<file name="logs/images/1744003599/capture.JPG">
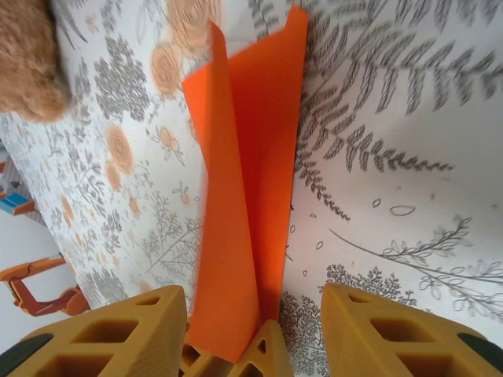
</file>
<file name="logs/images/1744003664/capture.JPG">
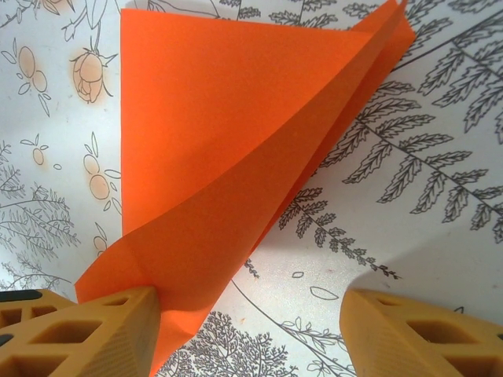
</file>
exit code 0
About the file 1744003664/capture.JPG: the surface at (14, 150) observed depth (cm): 15.6
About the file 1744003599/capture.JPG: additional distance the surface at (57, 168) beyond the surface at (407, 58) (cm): 32.5
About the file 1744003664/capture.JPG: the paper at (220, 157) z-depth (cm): 9.2
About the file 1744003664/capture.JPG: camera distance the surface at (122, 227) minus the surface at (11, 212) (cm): -5.0
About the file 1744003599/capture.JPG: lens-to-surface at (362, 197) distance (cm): 12.0
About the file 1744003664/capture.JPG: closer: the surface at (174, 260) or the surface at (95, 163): surface at (174, 260)
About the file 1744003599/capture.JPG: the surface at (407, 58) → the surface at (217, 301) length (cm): 10.9
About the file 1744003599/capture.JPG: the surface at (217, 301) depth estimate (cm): 12.4
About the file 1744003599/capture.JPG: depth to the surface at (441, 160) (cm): 9.6
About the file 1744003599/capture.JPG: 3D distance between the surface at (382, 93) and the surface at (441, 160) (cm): 2.8
